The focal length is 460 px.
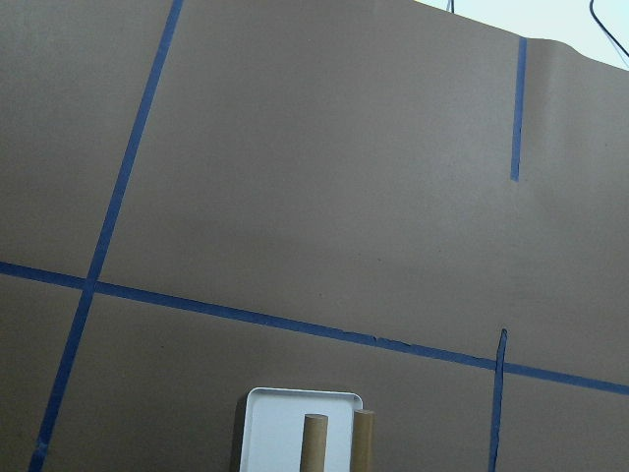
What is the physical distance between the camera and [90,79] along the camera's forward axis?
44.1cm

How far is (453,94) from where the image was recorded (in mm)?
524

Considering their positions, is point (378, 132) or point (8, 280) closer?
point (8, 280)

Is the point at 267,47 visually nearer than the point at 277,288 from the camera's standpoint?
No

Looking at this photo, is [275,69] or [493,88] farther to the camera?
[493,88]

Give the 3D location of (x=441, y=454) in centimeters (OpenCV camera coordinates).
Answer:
(12.0, 20.5, 43.2)

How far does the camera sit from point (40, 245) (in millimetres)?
399

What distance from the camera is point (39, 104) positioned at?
42.6 centimetres

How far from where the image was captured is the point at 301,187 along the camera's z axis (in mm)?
462

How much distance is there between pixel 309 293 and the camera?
1.443 ft

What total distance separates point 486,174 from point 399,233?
12.9cm

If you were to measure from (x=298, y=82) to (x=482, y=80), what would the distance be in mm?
221

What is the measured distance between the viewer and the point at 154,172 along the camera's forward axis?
1.424 ft

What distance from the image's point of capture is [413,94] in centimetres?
51.3

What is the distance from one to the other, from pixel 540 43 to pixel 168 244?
0.505m

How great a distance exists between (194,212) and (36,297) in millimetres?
150

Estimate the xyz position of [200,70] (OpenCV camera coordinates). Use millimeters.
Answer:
(-117, -172, 466)

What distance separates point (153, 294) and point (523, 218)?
1.296 feet

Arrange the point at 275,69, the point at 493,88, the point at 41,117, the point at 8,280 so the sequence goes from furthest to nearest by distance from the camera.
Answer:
the point at 493,88 > the point at 275,69 > the point at 41,117 > the point at 8,280

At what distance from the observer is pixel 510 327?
476mm

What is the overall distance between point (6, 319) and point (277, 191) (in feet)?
0.853

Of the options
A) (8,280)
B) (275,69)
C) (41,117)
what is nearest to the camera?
(8,280)

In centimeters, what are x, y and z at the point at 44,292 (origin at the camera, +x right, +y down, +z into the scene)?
(-23.2, 4.6, 39.2)
